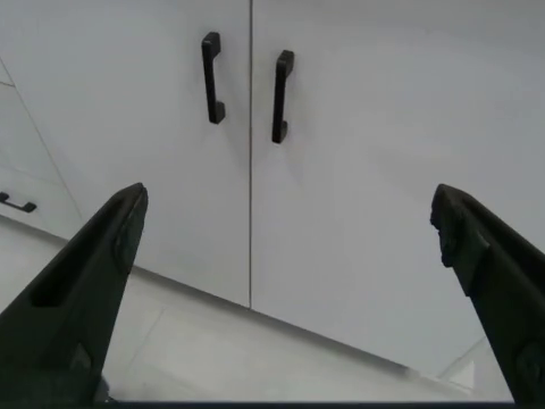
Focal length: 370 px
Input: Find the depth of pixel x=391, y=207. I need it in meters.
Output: around 0.451 meters
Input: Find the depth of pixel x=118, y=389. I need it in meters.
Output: around 0.778 meters
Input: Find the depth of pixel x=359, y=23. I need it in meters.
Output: around 0.323 meters
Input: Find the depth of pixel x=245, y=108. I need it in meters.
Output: around 0.428 meters
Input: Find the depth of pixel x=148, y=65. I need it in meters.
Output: around 0.434 meters
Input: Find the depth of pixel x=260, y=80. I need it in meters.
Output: around 0.395 meters
